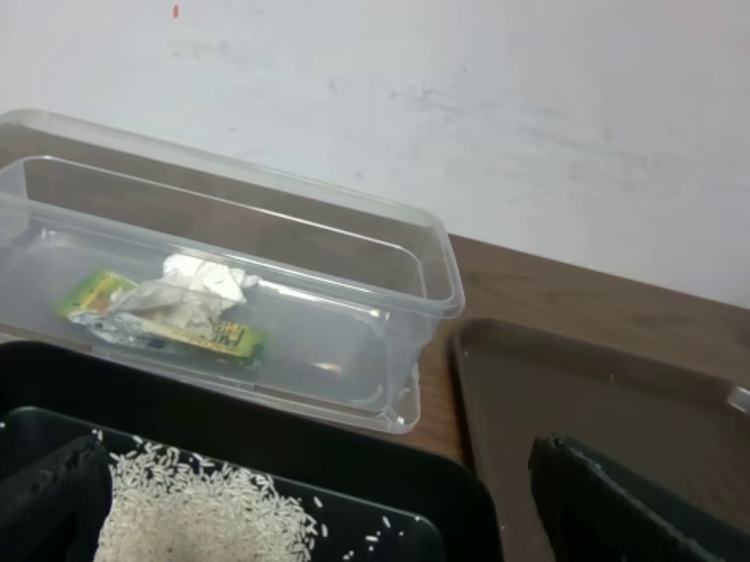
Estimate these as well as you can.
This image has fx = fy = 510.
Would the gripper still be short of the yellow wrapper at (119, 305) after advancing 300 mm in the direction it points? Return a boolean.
false
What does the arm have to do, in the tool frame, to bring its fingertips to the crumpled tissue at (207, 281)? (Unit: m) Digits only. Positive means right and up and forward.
-0.061, -0.053, +0.183
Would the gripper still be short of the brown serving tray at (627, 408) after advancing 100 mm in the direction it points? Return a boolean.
true
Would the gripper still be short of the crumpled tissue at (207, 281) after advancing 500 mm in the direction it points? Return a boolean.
false
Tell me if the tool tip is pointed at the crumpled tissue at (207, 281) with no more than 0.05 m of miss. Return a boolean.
false
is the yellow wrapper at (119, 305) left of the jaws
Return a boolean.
true
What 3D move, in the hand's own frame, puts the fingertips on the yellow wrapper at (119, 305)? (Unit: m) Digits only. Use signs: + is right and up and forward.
-0.119, -0.074, +0.196
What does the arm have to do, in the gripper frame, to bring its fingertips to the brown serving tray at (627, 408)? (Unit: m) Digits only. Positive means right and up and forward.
+0.251, -0.200, +0.252
